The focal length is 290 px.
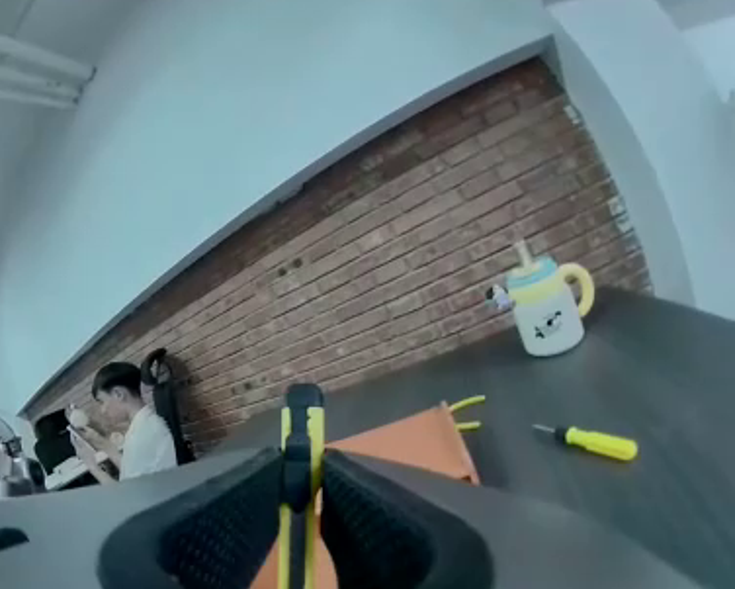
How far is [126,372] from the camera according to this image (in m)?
0.89

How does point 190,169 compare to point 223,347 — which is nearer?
point 190,169

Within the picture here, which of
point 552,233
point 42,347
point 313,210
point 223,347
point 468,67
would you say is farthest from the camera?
point 42,347

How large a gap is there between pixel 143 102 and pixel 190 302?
935mm

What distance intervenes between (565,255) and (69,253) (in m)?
2.28

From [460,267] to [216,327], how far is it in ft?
3.16

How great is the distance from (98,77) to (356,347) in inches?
75.49

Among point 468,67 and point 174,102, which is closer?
point 468,67

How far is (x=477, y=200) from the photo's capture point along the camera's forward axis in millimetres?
884

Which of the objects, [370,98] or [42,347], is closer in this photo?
[370,98]

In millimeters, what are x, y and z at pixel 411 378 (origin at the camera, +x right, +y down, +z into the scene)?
(113, 207, 730)

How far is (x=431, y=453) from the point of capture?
0.30 meters

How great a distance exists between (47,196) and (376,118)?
203.5 cm

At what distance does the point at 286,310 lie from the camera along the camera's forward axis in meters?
1.04

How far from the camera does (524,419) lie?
15.40 inches

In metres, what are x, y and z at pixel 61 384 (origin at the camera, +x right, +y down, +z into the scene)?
(-2.461, 0.742, 1.542)

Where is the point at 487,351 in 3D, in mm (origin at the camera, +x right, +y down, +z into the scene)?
(284, 129, 687)

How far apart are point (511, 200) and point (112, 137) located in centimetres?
167.1

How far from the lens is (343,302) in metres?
1.00

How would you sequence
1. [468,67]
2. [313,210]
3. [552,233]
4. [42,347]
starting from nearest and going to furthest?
[468,67] < [552,233] < [313,210] < [42,347]

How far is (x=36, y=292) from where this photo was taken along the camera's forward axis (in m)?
1.29

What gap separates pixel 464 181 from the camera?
884 millimetres

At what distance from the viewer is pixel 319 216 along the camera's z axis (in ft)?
3.22
